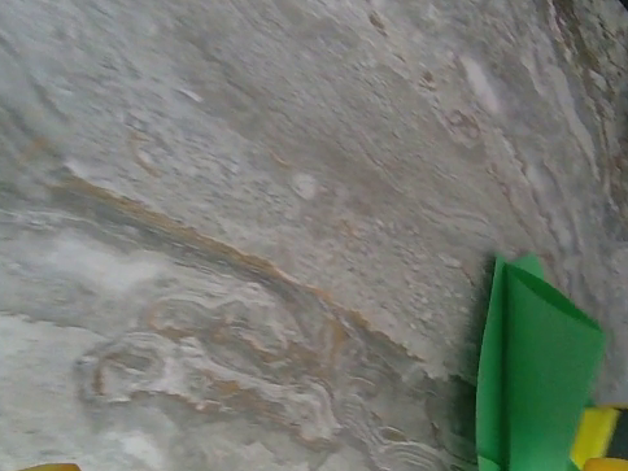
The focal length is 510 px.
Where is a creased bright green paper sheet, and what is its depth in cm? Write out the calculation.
Location: (541, 353)
Edge pixels: (476, 427), (572, 441)
Size in pixels = √((572 − 476)² + (441 − 427)²) = 97 px
True size ≈ 4.0 cm
Depth = focal length × true size ÷ size in pixels = 510 × 4.0 ÷ 97 = 21.0 cm
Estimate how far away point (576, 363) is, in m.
0.211
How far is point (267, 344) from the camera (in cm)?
19.8
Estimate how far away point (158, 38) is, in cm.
17.7
